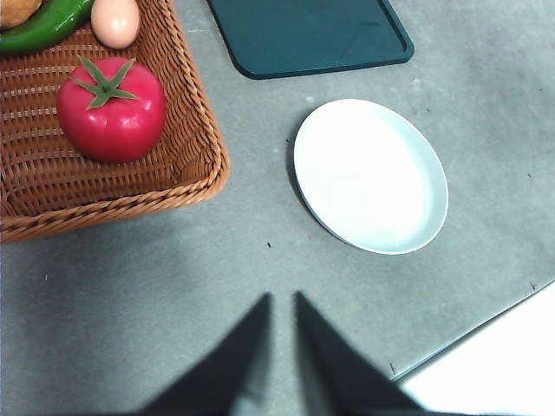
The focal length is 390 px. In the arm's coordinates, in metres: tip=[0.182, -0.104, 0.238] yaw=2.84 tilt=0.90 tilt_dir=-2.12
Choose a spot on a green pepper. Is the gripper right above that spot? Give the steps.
Green pepper: at (43, 25)
Going straight down, the gripper lands at: (204, 378)
Error right in the picture ≈ -0.170 m
Error up in the picture ≈ 0.275 m
Picture right, in the arm's axes = (cos(yaw), sin(yaw)) = (cos(2.84), sin(2.84)) = (-0.955, 0.297)
Picture up, in the arm's axes = (-sin(yaw), cos(yaw)) = (-0.297, -0.955)
Move = error right × picture right + error up × picture up = -0.170 × (-0.955, 0.297) + 0.275 × (-0.297, -0.955) = (0.081, -0.313) m
New position = tip + move = (0.182, -0.104) + (0.081, -0.313) = (0.263, -0.417) m
Length of the move = √(0.081² + (-0.313)²) = 0.323 m
Lined up (within 0.02 m)? 0.323 ≥ 0.02, so no
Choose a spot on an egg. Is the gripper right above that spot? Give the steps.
Egg: at (115, 21)
Going straight down, the gripper lands at: (204, 378)
Error right in the picture ≈ -0.113 m
Error up in the picture ≈ 0.289 m
Picture right, in the arm's axes = (cos(yaw), sin(yaw)) = (cos(2.84), sin(2.84)) = (-0.955, 0.297)
Picture up, in the arm's axes = (-sin(yaw), cos(yaw)) = (-0.297, -0.955)
Move = error right × picture right + error up × picture up = -0.113 × (-0.955, 0.297) + 0.289 × (-0.297, -0.955) = (0.022, -0.310) m
New position = tip + move = (0.182, -0.104) + (0.022, -0.310) = (0.204, -0.414) m
Length of the move = √(0.022² + (-0.310)²) = 0.311 m
Lined up (within 0.02 m)? 0.311 ≥ 0.02, so no
